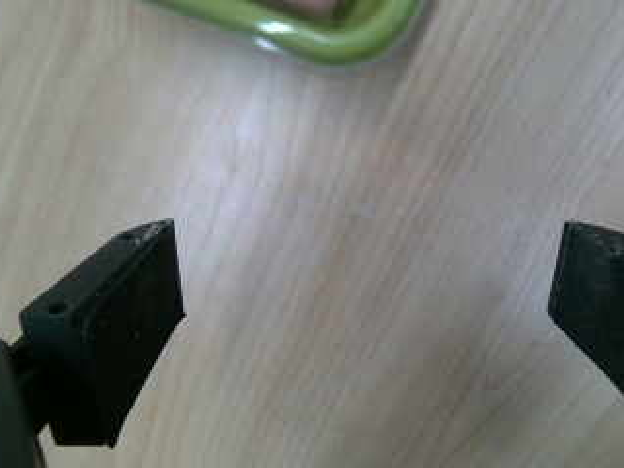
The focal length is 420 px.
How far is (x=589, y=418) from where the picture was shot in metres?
0.17

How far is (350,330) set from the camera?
0.17 m

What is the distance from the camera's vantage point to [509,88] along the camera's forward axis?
0.14 meters

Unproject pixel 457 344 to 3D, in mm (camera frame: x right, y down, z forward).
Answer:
(58, 44, 167)

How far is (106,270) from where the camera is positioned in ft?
0.24

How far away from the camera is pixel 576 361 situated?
0.16m

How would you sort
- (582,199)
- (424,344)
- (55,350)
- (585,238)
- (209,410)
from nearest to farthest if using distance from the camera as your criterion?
(55,350) → (585,238) → (582,199) → (424,344) → (209,410)

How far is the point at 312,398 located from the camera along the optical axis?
182 mm

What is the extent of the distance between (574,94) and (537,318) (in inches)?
3.24

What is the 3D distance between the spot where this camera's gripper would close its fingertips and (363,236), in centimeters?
4.6

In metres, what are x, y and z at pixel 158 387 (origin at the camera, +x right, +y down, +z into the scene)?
(-0.068, 0.068, 0.188)

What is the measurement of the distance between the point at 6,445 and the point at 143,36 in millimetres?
133

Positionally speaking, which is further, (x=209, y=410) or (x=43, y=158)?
(x=209, y=410)

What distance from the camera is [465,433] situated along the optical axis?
0.589 feet

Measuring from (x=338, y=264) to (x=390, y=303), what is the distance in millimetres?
26

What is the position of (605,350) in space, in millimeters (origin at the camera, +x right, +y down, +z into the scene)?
(57, 23, 80)

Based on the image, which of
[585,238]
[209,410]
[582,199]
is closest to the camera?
[585,238]

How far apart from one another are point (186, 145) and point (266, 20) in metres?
0.06

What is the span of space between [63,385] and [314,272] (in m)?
0.11

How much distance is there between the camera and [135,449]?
20.0cm

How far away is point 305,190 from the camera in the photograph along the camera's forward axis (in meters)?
0.15

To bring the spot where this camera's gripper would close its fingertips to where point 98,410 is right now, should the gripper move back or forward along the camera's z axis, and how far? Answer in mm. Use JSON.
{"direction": "back", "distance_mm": 47}

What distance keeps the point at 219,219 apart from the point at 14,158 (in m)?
0.08

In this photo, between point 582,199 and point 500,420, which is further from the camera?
point 500,420

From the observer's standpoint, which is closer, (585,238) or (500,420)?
(585,238)

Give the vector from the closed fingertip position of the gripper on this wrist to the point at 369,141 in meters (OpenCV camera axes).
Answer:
(0.008, -0.040, 0.034)

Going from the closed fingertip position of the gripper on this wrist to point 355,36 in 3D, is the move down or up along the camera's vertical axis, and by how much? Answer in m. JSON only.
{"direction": "up", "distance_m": 0.055}
